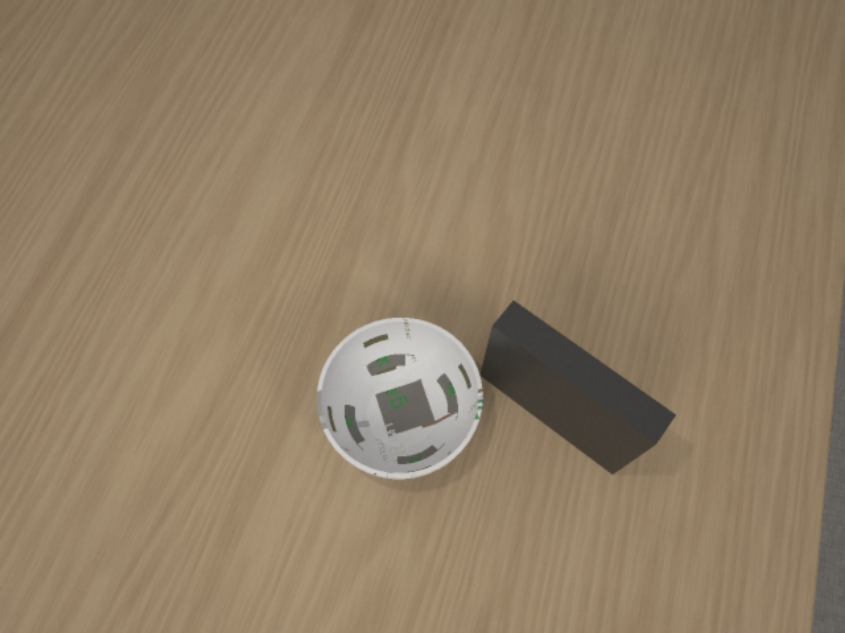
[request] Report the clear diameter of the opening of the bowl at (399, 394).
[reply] 10 centimeters
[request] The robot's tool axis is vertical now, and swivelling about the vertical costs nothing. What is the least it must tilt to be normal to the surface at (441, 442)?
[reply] 49 degrees
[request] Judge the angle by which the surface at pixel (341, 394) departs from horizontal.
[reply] 56 degrees
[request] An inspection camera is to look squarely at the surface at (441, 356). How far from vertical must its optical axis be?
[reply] 61 degrees
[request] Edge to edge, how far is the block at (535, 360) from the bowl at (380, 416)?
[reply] 1 centimeter
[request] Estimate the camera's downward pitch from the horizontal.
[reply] 67 degrees
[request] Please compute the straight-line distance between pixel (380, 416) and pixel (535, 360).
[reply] 13 centimeters
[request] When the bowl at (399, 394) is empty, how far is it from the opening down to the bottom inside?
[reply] 4 centimeters
